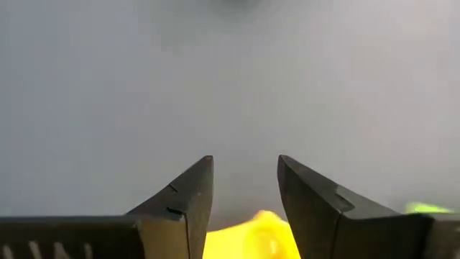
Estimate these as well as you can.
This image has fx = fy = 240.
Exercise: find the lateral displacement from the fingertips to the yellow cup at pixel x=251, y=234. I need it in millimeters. Maybe 5 mm right.
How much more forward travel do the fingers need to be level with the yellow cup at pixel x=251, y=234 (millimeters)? About 31 mm.
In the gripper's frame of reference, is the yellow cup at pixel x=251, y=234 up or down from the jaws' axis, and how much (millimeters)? Nudge it 68 mm down.
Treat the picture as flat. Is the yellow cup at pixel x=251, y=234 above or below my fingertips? The yellow cup at pixel x=251, y=234 appears below the fingertips in the picture.
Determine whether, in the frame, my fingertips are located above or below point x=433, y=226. The fingertips appear above point x=433, y=226 in the frame.
